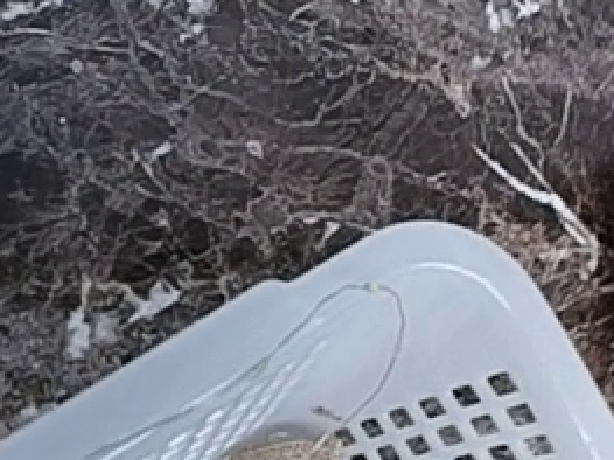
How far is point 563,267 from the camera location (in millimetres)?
352

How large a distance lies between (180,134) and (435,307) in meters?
0.130

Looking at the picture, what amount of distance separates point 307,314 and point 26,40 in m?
0.170

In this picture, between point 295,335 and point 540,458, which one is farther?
point 540,458

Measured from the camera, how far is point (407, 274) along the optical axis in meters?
0.191

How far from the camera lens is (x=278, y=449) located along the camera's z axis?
255mm

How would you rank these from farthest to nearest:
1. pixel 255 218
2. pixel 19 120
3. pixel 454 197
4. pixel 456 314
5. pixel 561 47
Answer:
pixel 561 47
pixel 454 197
pixel 255 218
pixel 19 120
pixel 456 314

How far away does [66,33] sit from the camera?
28.7 centimetres

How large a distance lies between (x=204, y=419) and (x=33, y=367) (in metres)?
0.101

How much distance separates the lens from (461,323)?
0.684ft

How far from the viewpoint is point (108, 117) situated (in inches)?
11.16

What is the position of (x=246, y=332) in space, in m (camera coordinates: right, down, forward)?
(-0.013, 0.022, 0.169)

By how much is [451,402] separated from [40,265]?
14.0cm

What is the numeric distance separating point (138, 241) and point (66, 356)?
0.048 m

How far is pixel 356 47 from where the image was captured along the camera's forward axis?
33.9 centimetres

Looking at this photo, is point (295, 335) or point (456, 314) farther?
point (456, 314)

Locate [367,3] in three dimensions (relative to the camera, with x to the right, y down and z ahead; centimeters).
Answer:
(2.9, -10.1, 35.0)

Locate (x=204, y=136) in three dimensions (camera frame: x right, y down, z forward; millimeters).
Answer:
(-38, -35, 297)

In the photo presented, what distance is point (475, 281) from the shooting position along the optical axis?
19.9cm

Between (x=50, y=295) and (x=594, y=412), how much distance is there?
173 mm

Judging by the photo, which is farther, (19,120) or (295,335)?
(19,120)

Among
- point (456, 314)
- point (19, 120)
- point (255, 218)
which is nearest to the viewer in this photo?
point (456, 314)

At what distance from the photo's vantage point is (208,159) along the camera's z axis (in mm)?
295
